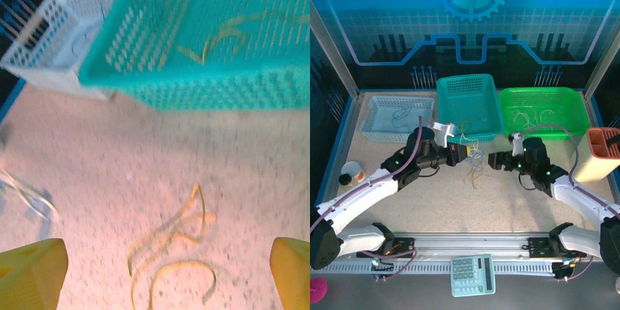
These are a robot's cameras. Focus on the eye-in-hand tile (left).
fingertip distance (the teal basket at column 234, row 97) (millimetres) = 181
